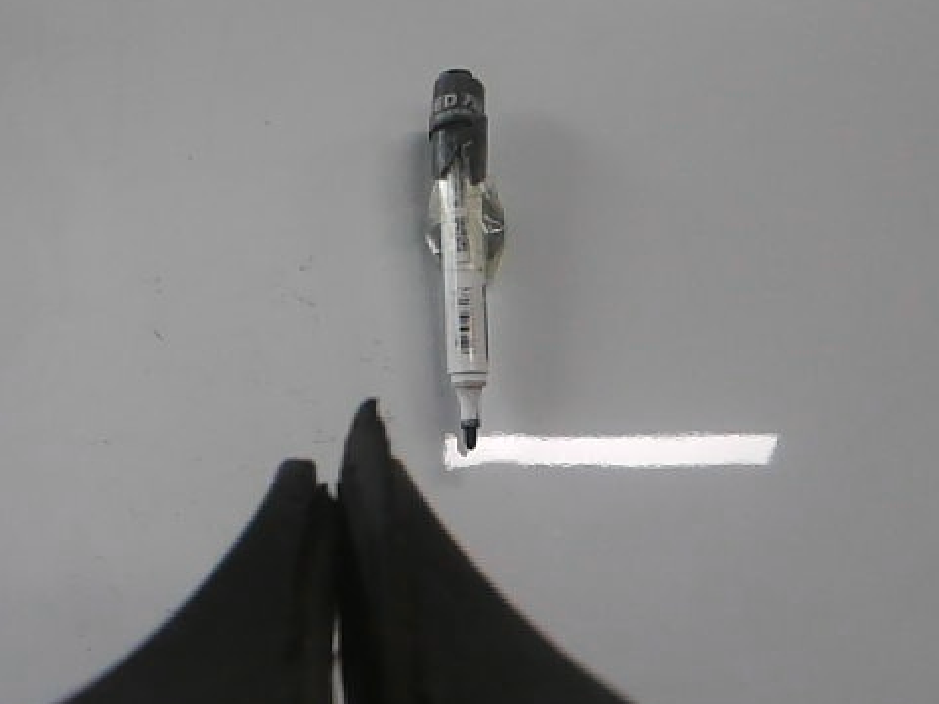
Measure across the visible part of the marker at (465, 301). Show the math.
Real span ≈ 13.6 cm
Endpoints: (465, 70), (465, 451)
Span in the image = 451 − 70 = 381 px
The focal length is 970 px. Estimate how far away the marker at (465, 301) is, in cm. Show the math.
Distance = focal length × real span / span in the image = 970 × 13.6 / 381 = 34.6 cm
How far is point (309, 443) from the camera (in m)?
0.353
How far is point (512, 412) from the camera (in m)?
0.353
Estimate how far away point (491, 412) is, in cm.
35.3
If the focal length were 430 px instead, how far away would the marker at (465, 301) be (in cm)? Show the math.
Distance = focal length × real span / span in the image = 430 × 13.6 / 381 = 15.3 cm
